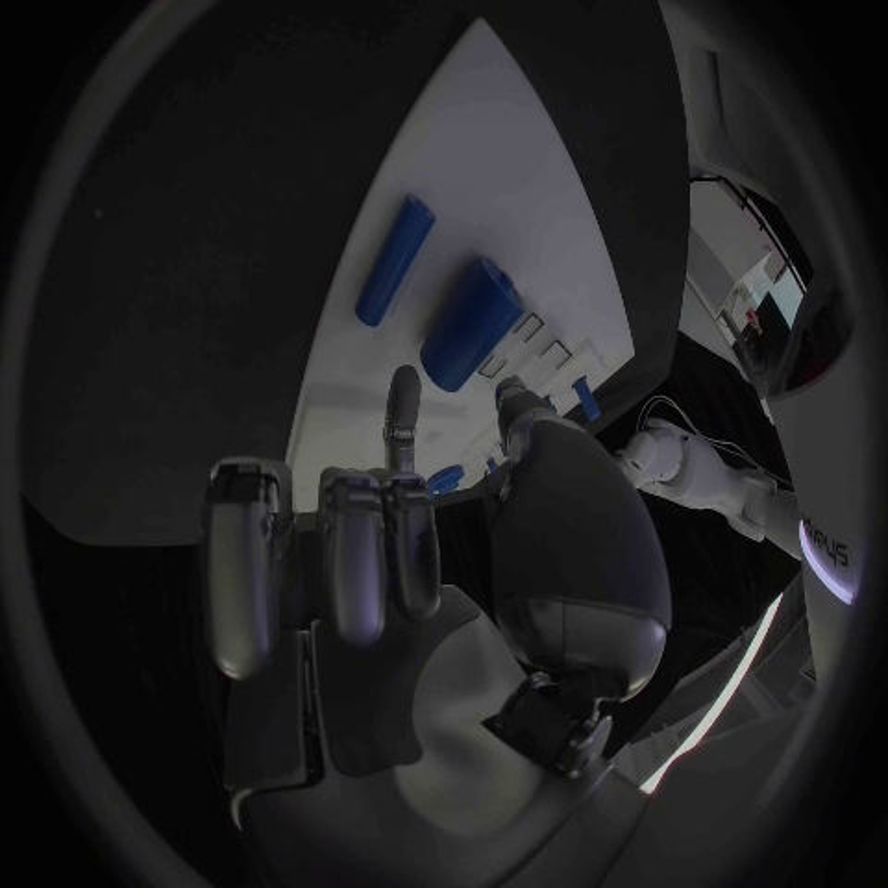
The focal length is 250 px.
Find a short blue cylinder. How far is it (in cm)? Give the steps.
Position in the image: (485, 304)
Opposite edges: (428, 373), (508, 275)
Span in the image = sqrt((508 - 428)^2 + (373 - 275)^2) = 127 px
Actual span: about 6.1 cm
Depth = focal length * actual span / span in the image = 250 * 6.1 / 127 = 12.0 cm
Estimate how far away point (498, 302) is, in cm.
10.9
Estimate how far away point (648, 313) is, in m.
0.22
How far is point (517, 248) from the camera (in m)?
0.12
